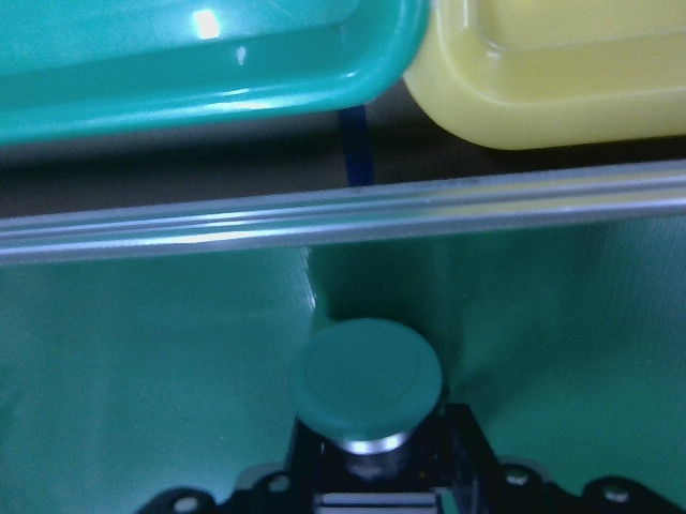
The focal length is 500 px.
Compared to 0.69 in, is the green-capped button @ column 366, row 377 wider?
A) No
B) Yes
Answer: B)
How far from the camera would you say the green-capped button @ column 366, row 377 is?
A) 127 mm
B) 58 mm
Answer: A)
